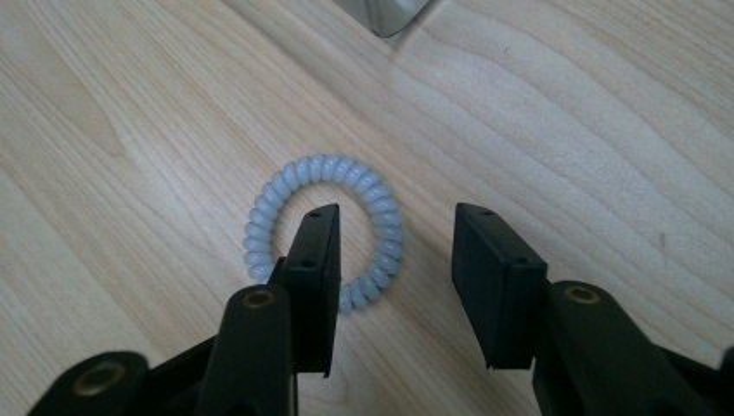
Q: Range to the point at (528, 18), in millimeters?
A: Roughly 125 millimeters from the viewpoint.
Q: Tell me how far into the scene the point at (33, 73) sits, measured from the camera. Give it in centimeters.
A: Close to 15.0 centimeters.
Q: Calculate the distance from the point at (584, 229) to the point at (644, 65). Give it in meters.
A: approx 0.056 meters
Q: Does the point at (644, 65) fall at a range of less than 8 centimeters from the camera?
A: no
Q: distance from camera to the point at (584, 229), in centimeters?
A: The point at (584, 229) sits about 11.6 centimeters away.
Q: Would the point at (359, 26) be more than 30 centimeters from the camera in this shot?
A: no
